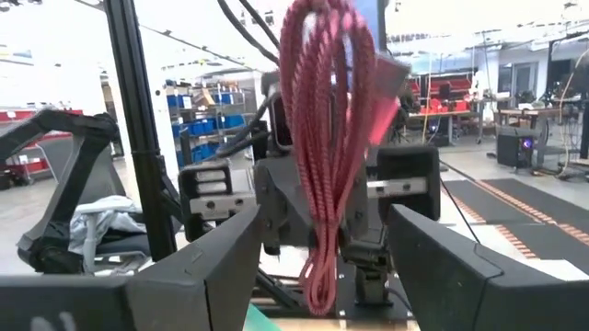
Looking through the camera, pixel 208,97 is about 4.72 m away.
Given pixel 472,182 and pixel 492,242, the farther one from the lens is pixel 472,182.
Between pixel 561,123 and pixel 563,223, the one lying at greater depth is pixel 561,123.
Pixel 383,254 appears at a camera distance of 0.46 m.
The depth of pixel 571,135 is 3.80 m.
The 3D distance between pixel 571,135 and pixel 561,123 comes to 0.19 m.
